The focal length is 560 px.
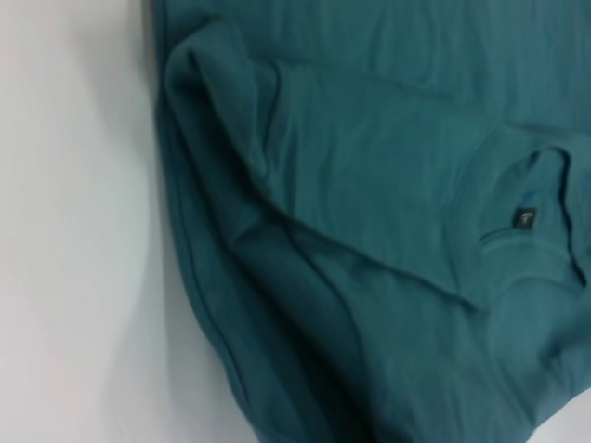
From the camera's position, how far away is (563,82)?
46.4 centimetres

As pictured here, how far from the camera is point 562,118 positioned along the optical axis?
455mm

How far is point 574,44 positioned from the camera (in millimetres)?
484

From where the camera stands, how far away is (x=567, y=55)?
472mm

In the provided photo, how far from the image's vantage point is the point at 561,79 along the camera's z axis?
461 millimetres

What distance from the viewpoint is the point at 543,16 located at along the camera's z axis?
44.5 cm

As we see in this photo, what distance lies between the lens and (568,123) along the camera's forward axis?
460 mm
